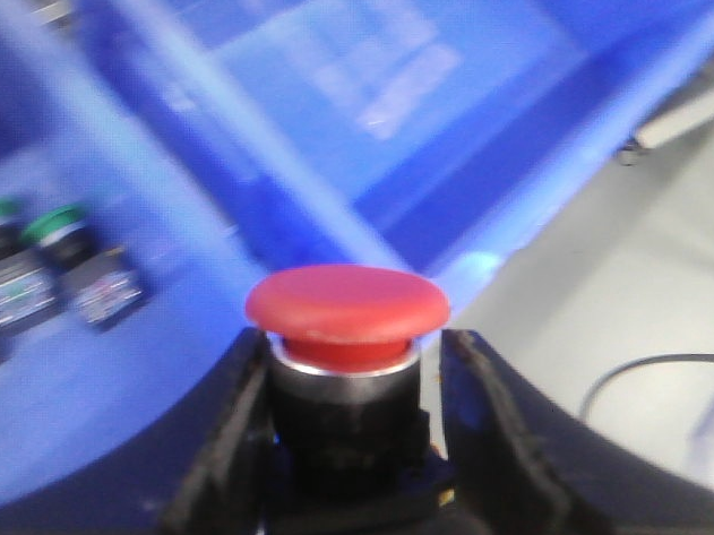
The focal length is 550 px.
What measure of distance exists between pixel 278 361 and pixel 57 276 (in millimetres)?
309

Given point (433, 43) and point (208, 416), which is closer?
point (208, 416)

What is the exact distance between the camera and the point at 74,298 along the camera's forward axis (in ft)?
1.13

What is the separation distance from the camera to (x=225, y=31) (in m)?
0.47

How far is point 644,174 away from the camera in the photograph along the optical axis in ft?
4.32

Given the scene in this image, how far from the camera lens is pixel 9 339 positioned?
0.34 meters

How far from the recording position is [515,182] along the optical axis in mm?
500

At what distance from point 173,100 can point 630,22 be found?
0.45m

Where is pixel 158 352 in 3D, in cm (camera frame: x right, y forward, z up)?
(-13.0, 37.0, -5.6)

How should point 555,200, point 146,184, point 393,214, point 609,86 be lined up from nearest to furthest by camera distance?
point 146,184, point 555,200, point 393,214, point 609,86

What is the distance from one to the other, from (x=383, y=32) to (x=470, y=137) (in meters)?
0.13

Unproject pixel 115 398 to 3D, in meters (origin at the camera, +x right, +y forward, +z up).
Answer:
(-0.152, 0.356, -0.082)

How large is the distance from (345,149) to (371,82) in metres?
0.08

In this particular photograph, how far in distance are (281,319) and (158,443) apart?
0.086 feet

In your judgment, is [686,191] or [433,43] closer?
[433,43]

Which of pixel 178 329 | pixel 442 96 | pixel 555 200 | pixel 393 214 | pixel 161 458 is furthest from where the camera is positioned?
pixel 442 96

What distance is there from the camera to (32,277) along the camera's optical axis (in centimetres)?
33.7

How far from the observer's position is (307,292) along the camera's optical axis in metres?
0.09

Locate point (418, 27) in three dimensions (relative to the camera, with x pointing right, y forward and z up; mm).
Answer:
(59, 525, 230)

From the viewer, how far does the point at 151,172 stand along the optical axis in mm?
241

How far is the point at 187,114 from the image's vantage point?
0.28 meters

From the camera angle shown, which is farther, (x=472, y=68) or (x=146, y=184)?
(x=472, y=68)
